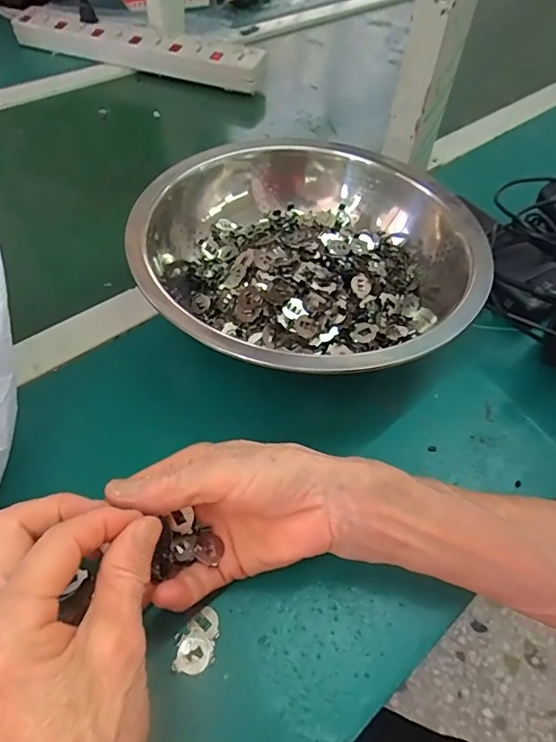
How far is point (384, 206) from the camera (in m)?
0.368
